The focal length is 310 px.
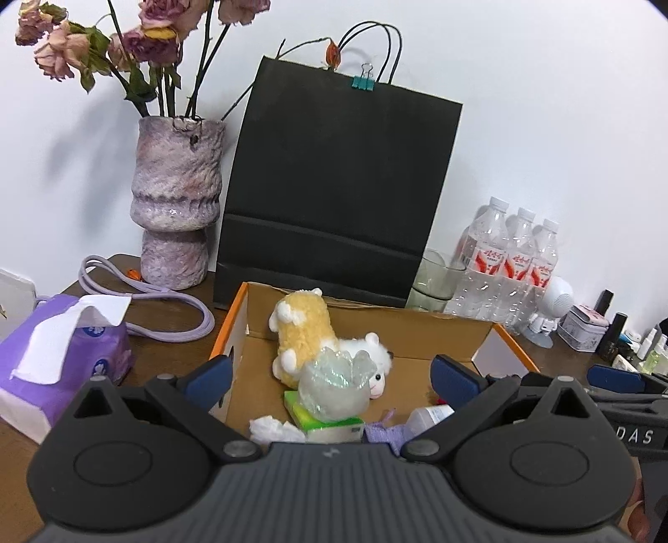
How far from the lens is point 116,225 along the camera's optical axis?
475mm

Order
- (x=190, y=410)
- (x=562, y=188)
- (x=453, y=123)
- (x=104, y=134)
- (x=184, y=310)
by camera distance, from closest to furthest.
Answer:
(x=190, y=410)
(x=453, y=123)
(x=184, y=310)
(x=104, y=134)
(x=562, y=188)

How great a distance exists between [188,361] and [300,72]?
1.159ft

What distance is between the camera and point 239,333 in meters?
0.312

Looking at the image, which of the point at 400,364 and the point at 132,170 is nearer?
the point at 400,364

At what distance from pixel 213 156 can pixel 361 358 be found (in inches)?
12.30

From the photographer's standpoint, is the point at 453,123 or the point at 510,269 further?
the point at 510,269

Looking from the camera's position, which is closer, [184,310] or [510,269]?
[184,310]

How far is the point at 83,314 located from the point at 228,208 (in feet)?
0.737

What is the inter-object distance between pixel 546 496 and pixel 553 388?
4.9 centimetres

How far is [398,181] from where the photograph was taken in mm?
355

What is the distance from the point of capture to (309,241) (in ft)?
1.264

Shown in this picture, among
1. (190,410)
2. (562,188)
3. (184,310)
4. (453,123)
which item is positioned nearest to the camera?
(190,410)

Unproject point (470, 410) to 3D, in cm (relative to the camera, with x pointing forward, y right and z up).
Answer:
(7.3, 3.7, -3.5)

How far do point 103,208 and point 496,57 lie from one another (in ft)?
2.460

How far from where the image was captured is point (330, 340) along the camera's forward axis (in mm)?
293

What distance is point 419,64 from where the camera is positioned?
1.262ft

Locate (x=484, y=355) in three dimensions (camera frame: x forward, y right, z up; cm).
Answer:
(38.6, 21.1, -10.3)

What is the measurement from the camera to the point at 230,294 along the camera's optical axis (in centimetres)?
39.9

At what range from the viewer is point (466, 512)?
0.039 metres

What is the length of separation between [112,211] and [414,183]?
1.707 feet

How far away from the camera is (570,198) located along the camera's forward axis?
0.466 metres

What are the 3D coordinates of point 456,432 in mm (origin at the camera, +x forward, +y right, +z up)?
(64, 30, -36)
